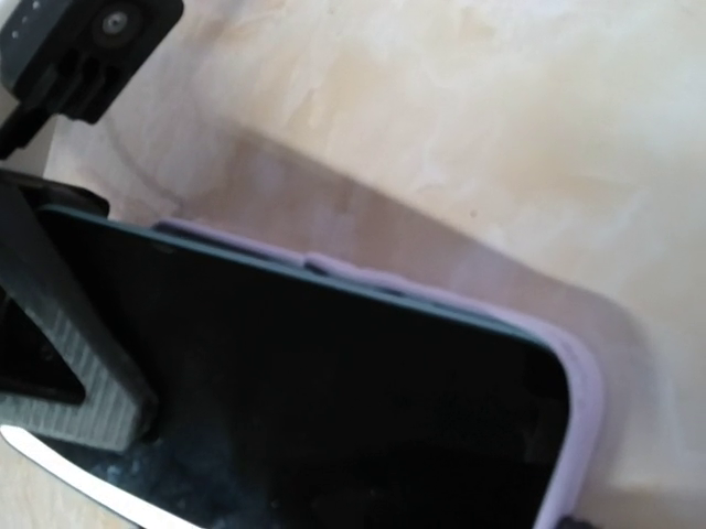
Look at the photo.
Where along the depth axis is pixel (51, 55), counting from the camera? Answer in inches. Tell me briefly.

Pixel (51, 55) is at a depth of 5.3 inches.

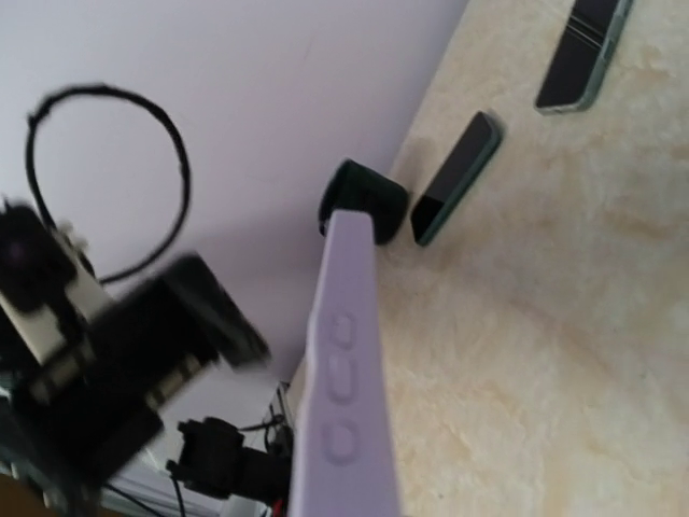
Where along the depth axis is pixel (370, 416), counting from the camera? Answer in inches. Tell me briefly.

Pixel (370, 416) is at a depth of 2.7 inches.

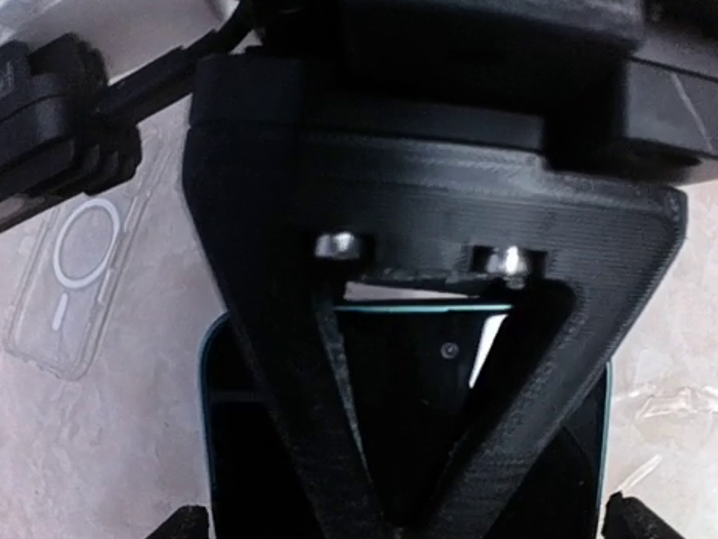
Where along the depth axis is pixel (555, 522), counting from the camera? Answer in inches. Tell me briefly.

Pixel (555, 522) is at a depth of 3.5 inches.

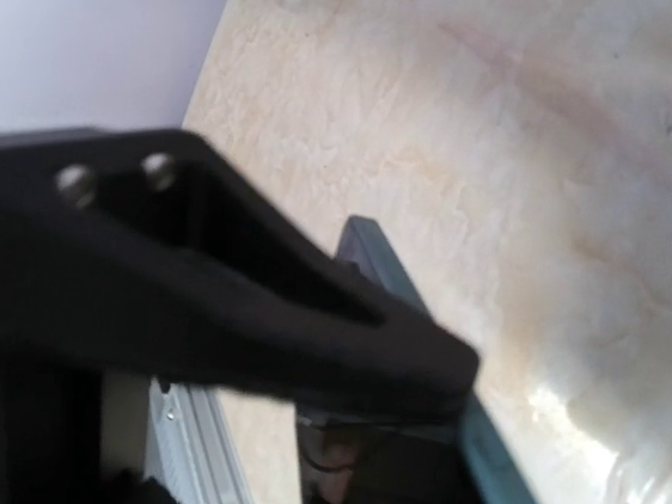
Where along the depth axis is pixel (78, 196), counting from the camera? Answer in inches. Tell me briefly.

Pixel (78, 196) is at a depth of 3.1 inches.

